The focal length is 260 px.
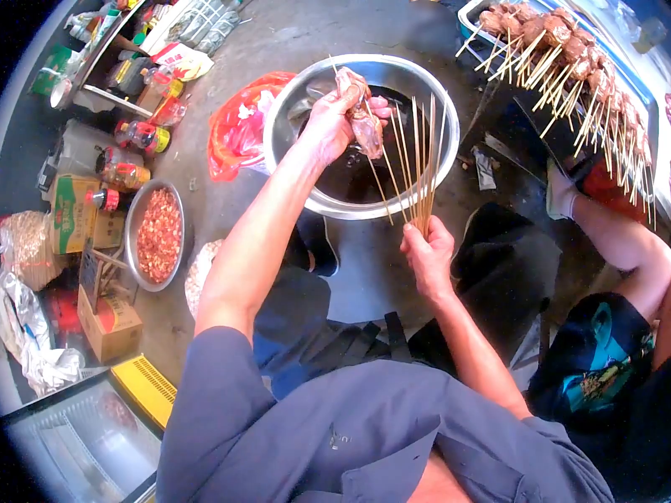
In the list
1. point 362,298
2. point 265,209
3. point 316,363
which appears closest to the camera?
point 265,209

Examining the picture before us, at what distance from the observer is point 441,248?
13.23 inches

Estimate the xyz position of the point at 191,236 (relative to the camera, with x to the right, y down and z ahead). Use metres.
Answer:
(-0.551, -0.060, 0.870)

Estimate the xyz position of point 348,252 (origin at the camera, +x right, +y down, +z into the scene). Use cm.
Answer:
(4.1, 0.2, 80.9)

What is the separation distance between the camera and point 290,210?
0.32 metres

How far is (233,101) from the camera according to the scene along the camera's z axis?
2.027 feet

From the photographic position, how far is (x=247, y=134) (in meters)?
0.65

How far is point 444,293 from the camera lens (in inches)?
13.04

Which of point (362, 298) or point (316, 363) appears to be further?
point (362, 298)

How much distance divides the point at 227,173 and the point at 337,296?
497 mm

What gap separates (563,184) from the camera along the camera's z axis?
44.6 cm

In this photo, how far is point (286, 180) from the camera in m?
0.31

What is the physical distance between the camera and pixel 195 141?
0.95 meters

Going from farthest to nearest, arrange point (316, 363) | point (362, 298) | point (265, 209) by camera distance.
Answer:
point (362, 298), point (316, 363), point (265, 209)

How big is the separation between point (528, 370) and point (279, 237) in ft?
3.15

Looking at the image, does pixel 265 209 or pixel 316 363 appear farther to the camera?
pixel 316 363

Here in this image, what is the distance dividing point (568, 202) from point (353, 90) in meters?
0.60

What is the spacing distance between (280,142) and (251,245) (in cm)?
28.6

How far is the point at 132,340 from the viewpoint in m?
0.95

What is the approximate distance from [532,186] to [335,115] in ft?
2.44

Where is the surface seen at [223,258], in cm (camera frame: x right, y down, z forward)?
(-12.9, 0.8, 27.6)

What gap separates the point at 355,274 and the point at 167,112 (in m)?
1.06

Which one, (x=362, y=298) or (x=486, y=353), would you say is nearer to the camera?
(x=486, y=353)
